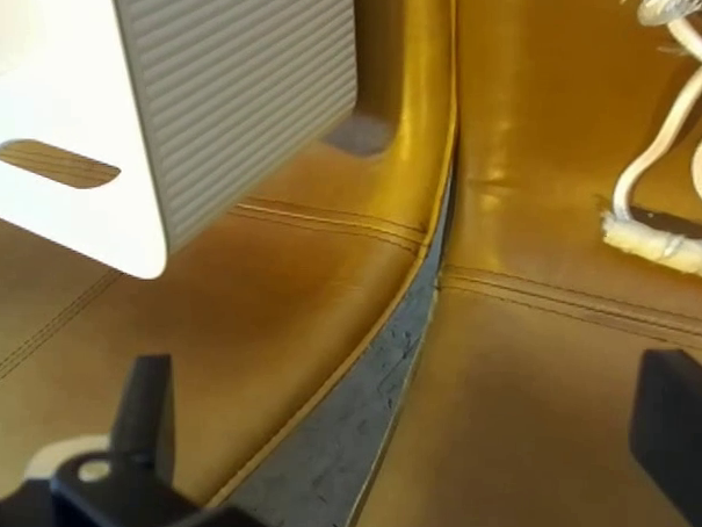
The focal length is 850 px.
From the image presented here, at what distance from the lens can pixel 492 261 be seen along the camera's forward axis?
0.454 meters

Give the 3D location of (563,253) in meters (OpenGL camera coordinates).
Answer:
(0.105, 0.005, -0.442)

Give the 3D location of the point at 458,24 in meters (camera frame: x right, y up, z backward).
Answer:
(0.052, 0.116, -0.429)

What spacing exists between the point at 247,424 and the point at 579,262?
18.3 centimetres

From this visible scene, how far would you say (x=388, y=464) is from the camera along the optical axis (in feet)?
1.297

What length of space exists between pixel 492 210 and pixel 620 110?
8.0 centimetres

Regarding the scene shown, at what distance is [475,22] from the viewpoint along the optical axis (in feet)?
1.390

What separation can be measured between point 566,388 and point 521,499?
0.063 meters

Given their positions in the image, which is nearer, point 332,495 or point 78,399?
point 78,399

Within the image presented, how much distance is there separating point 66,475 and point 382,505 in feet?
0.939

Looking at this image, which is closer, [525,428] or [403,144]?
[525,428]

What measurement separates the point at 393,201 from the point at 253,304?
9.4 centimetres

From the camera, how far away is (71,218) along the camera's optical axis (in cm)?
40.5

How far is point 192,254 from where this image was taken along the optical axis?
519 mm

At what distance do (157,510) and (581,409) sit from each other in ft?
1.091

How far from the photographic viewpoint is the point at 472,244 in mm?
459

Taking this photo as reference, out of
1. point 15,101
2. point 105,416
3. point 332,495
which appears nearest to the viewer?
point 105,416

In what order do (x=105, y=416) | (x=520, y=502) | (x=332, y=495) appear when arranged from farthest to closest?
(x=332, y=495)
(x=105, y=416)
(x=520, y=502)

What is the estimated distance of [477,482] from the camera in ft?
1.261

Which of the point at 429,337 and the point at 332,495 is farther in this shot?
the point at 332,495

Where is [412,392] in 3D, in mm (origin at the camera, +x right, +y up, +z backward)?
(30, -64, -424)

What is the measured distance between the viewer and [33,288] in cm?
54.1

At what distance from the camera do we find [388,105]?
0.454 m
